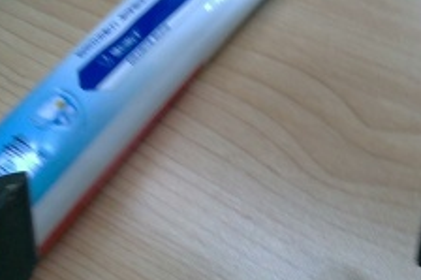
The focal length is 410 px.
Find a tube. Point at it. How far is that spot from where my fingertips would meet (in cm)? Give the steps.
Where the fingertips would meet: pixel (221, 186), depth ≈ 11.2 cm
Tube: pixel (138, 60), depth ≈ 14.2 cm
Ahead = object depth - fingertip depth = 14.2 - 11.2 = 3.0 cm
Right of the fingertips ≈ -2.7 cm
Down from the fingertips ≈ -4.2 cm
Straight-line distance = √(ahead² + right² + down²) = √(3.0² + (-2.7)² + (-4.2)²) = 5.8 cm
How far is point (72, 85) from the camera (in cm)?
13.4
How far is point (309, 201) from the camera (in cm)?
13.9
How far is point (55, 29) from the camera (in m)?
0.195
